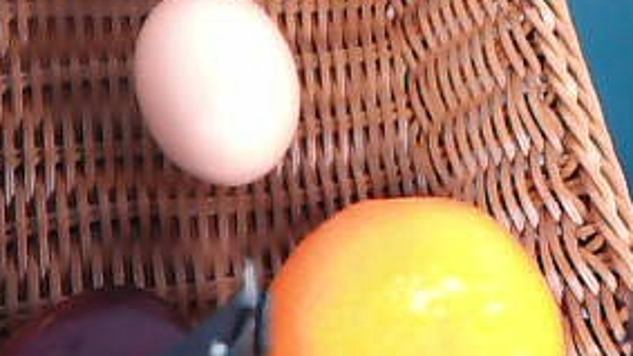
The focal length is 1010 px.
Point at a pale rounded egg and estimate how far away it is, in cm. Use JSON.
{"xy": [215, 70], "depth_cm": 26.8}
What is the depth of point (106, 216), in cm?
28.1
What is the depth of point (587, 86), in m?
0.293
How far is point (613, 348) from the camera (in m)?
0.268
